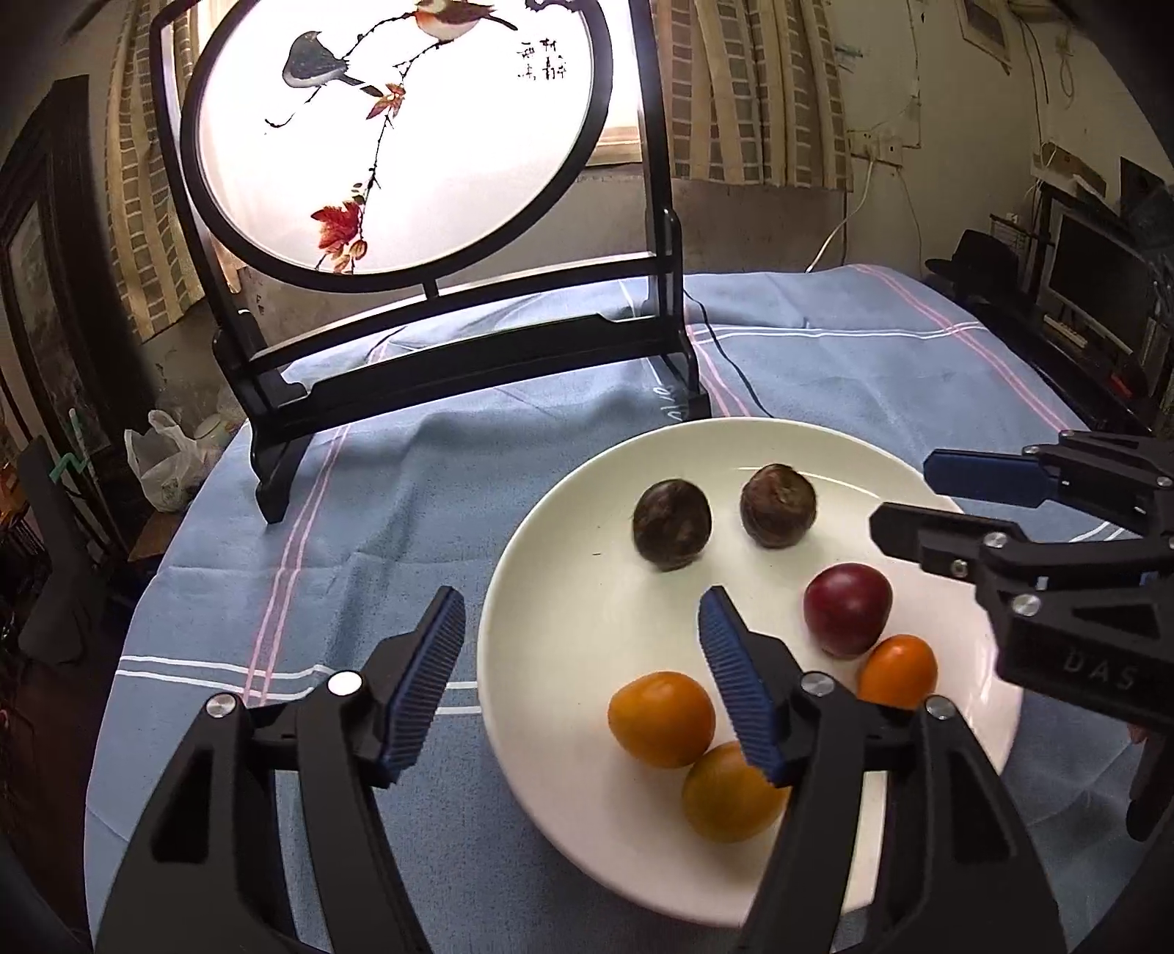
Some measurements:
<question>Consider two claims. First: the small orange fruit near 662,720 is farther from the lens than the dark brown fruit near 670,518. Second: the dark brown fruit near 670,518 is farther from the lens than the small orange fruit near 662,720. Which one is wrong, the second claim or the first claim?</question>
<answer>The first claim</answer>
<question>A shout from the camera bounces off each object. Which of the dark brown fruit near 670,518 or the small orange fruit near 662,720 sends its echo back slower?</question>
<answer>The dark brown fruit</answer>
